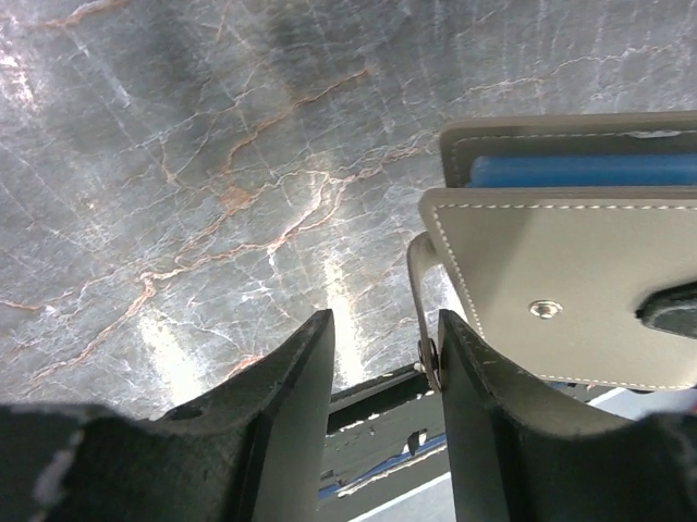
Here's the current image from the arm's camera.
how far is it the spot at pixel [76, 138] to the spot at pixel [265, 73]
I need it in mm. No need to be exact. 61 millimetres.
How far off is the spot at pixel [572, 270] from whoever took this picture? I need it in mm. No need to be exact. 113 millimetres.
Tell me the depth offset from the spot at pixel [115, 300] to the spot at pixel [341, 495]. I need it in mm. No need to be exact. 140 millimetres.
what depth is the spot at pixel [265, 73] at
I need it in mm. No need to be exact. 160 millimetres.
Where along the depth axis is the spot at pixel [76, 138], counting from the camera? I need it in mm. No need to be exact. 152 millimetres.
